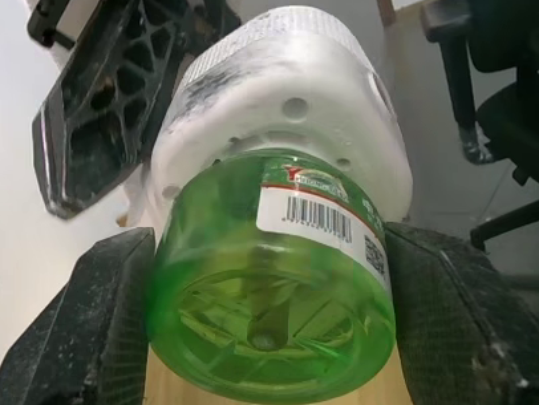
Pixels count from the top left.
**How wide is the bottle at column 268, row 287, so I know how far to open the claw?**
39 millimetres

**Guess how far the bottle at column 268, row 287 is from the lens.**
81 millimetres

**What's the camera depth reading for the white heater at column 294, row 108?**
102 millimetres

